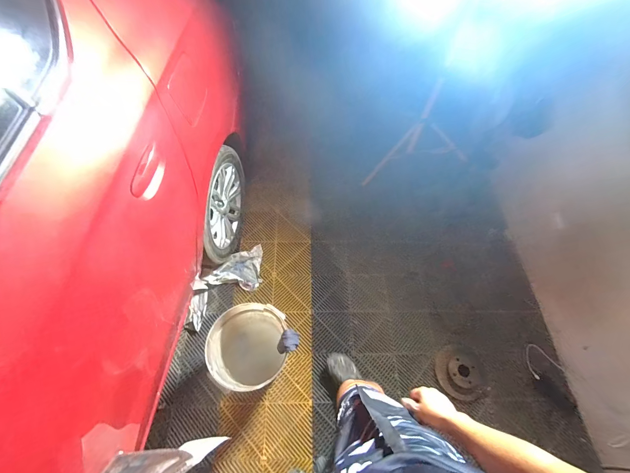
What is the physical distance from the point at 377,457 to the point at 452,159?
152.2 centimetres

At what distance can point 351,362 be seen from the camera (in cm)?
125.6

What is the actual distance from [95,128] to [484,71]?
1.410 m

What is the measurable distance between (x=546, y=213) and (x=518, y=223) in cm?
17.4

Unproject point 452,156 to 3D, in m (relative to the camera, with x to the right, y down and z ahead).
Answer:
(0.755, -0.441, 1.588)

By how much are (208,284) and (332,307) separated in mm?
605

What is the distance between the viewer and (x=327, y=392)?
4.072ft

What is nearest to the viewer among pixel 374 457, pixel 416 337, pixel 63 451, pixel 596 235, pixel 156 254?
pixel 374 457

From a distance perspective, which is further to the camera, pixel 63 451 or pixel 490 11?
pixel 490 11

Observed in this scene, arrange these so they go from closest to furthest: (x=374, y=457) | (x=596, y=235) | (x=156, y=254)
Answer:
(x=374, y=457) → (x=156, y=254) → (x=596, y=235)

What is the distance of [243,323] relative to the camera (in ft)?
4.231

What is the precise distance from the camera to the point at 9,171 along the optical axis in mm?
477

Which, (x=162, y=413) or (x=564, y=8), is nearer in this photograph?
(x=564, y=8)

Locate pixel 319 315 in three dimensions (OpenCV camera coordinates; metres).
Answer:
(0.022, 0.384, 1.400)

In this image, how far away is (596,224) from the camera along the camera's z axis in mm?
1048

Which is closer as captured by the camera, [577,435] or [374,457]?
[374,457]

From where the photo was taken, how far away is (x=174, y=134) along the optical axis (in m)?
0.818

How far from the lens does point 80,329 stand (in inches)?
23.61

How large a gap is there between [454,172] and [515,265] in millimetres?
577

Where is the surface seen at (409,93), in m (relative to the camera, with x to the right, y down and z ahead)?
(0.516, -0.782, 1.583)

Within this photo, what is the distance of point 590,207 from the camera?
103.6cm

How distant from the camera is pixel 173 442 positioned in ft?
3.654

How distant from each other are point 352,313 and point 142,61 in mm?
1230
